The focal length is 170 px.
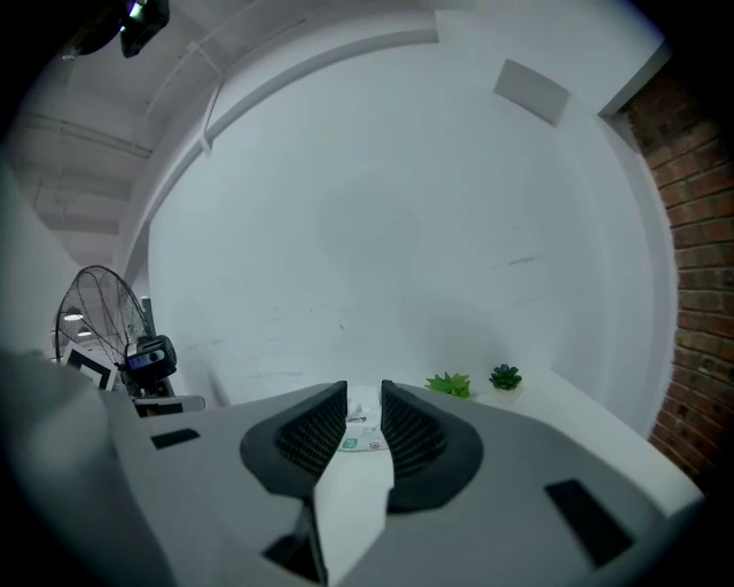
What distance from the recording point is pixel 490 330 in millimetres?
350

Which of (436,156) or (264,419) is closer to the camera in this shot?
(264,419)

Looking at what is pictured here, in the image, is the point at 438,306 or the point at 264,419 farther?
the point at 438,306

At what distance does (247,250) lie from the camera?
49.1 centimetres

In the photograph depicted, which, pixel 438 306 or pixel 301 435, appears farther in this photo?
pixel 438 306

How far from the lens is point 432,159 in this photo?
1.155 ft

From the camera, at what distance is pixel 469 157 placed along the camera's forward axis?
1.083 feet

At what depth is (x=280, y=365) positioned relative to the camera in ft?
1.593

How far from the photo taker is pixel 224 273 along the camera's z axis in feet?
1.720

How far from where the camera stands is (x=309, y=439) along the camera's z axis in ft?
0.222

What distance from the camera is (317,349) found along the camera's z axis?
0.451 m

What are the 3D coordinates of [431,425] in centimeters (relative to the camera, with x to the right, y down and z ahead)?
(2.7, 5.5, 6.1)

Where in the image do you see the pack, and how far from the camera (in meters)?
[362,431], 0.302 meters

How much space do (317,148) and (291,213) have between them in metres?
0.218

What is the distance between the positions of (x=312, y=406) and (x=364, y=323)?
0.345 metres

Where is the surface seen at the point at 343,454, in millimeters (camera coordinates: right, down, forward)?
(-50, 336, 292)

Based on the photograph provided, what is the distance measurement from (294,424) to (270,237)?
534 millimetres
